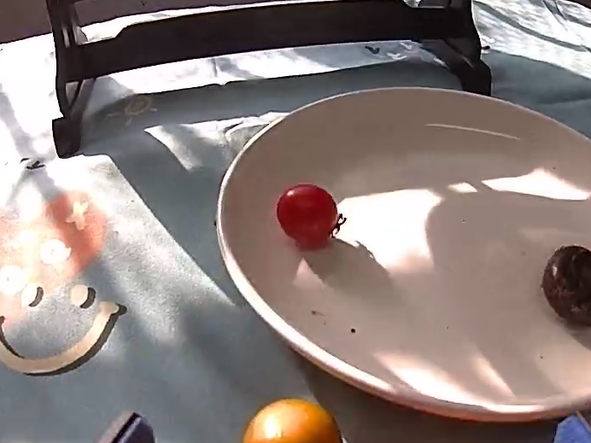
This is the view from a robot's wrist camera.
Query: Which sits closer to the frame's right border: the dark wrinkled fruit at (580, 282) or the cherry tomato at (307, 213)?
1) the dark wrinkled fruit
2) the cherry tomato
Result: 1
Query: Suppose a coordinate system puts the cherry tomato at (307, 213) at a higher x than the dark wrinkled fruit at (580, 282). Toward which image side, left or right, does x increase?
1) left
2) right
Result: 1
